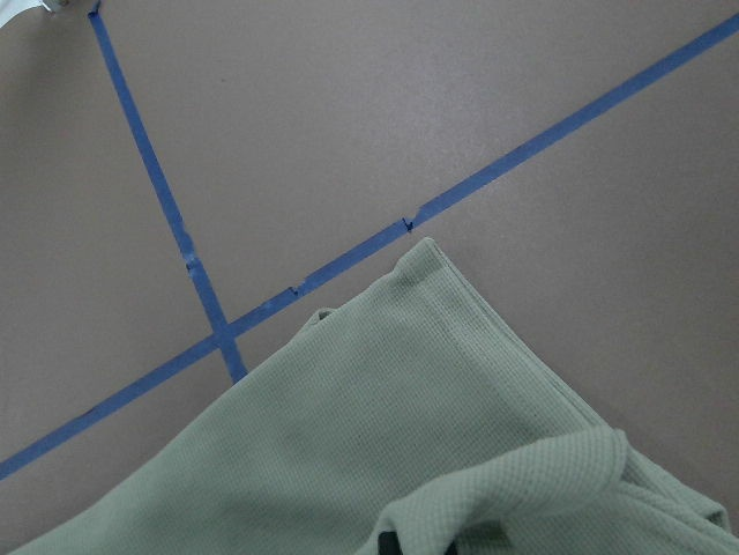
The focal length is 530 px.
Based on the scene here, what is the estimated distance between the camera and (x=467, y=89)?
1.096ft

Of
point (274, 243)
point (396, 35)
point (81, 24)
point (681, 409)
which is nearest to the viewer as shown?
point (681, 409)

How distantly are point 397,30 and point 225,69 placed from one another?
131 millimetres

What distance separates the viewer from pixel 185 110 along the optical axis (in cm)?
39.1

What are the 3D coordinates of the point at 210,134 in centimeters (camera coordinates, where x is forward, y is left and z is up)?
(37.4, 11.2, 9.9)

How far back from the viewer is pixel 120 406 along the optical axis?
0.305 metres

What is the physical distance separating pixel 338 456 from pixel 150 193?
222 mm

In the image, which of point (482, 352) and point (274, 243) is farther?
point (274, 243)

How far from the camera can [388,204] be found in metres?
0.313

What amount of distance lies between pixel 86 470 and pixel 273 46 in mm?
306

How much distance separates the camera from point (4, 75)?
464mm

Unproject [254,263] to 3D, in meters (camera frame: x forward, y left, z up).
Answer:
(0.321, 0.070, 0.008)

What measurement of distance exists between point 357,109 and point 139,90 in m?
0.184

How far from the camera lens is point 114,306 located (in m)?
0.334

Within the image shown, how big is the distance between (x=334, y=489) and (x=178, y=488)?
8.4 cm

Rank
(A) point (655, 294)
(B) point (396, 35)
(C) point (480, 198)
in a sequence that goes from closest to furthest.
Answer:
(A) point (655, 294) < (C) point (480, 198) < (B) point (396, 35)

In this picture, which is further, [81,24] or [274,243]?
[81,24]

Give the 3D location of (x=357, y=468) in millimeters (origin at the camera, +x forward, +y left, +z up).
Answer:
(259, 7, -93)

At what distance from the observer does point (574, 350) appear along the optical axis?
259 mm

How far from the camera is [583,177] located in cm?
29.2

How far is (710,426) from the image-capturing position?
0.764 feet

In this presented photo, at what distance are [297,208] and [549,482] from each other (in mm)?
210

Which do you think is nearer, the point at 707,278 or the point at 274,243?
the point at 707,278
